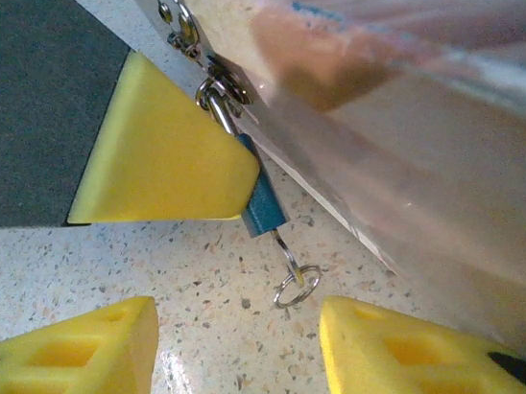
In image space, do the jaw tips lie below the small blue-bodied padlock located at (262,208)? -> Yes.
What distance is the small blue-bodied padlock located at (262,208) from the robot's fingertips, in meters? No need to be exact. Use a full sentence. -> From the fingertips, the distance to the small blue-bodied padlock located at (262,208) comes to 0.03 metres.
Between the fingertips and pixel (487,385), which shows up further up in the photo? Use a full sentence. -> In the photo, the fingertips appear further up.
